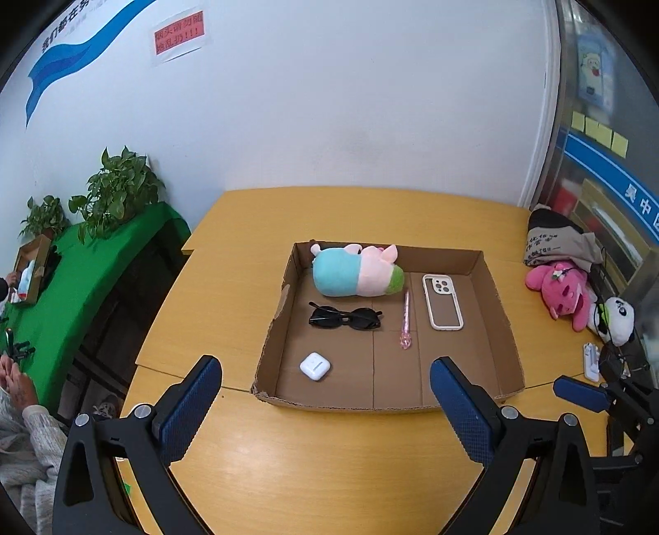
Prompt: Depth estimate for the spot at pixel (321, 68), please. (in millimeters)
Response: 582 millimeters

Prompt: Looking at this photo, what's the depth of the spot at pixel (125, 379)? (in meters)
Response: 0.801 meters

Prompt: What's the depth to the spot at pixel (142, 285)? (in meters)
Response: 0.909 meters

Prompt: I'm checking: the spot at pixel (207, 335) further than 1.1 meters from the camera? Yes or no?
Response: no

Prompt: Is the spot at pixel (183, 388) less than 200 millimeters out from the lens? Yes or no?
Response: yes

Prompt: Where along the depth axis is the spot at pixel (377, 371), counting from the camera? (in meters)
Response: 0.411 meters

